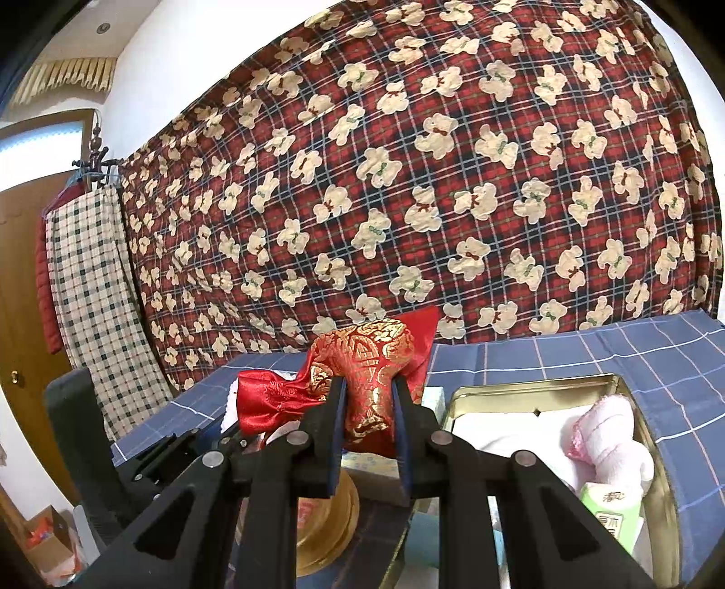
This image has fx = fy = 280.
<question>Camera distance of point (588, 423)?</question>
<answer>roughly 168 millimeters</answer>
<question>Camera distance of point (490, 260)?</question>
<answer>roughly 417 millimeters</answer>
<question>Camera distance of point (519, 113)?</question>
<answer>roughly 308 millimeters</answer>
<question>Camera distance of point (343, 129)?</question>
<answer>roughly 411 millimeters</answer>
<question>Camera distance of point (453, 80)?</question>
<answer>roughly 307 millimeters</answer>
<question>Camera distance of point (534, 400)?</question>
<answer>roughly 252 millimeters</answer>
